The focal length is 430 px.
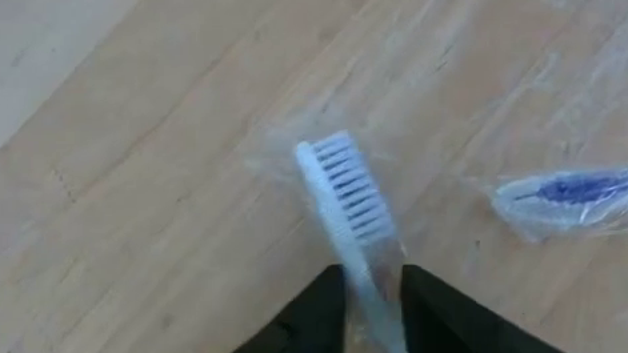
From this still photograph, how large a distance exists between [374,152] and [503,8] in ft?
0.177

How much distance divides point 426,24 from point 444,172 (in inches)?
1.59

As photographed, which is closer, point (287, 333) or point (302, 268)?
point (287, 333)

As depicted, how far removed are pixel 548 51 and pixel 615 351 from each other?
3.21 inches

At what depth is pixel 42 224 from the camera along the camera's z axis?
0.362ft

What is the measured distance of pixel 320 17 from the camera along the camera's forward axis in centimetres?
11.8

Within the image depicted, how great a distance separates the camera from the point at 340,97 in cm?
11.5

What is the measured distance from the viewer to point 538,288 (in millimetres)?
108

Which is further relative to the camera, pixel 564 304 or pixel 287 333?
pixel 564 304

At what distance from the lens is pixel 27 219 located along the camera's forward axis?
11.1 centimetres

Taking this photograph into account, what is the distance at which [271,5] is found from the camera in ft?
0.388

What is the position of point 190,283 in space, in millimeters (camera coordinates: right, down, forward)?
(-31, 27, 108)

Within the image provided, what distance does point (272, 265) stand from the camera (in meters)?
0.109

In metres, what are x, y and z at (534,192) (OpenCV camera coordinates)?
(0.057, 0.004, 0.109)

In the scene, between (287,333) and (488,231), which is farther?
(488,231)

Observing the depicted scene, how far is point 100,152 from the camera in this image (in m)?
0.113

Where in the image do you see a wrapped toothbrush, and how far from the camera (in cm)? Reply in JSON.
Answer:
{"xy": [348, 213], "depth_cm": 10.7}
